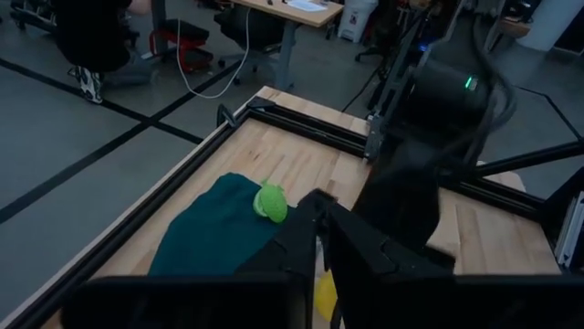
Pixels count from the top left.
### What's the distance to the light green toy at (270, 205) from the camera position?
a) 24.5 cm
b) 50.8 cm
b

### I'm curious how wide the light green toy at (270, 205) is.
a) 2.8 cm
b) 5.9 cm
b

